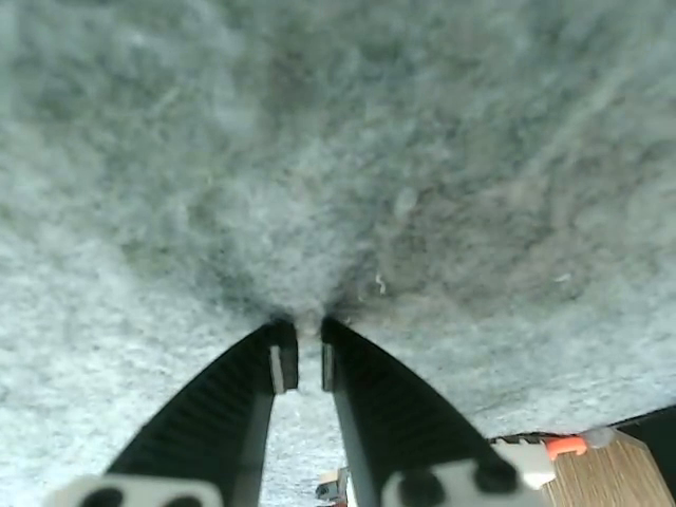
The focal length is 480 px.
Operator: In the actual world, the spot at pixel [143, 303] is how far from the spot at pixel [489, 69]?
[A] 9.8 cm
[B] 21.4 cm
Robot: A
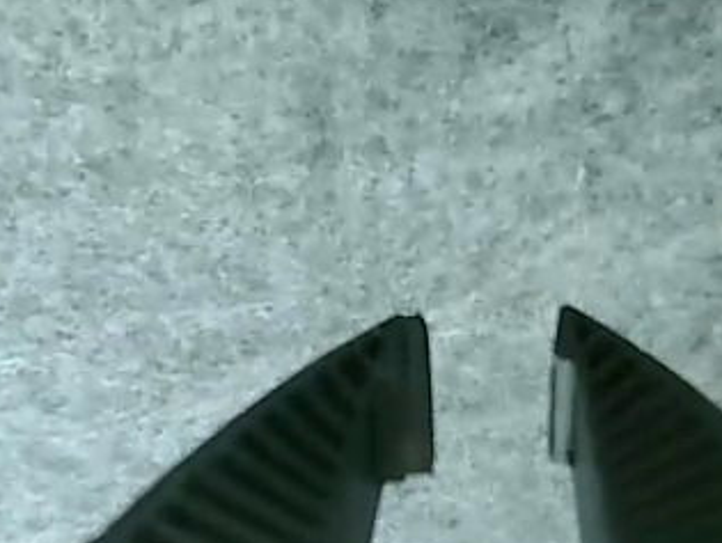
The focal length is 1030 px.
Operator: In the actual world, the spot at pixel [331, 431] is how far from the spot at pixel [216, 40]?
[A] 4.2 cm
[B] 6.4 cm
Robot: B
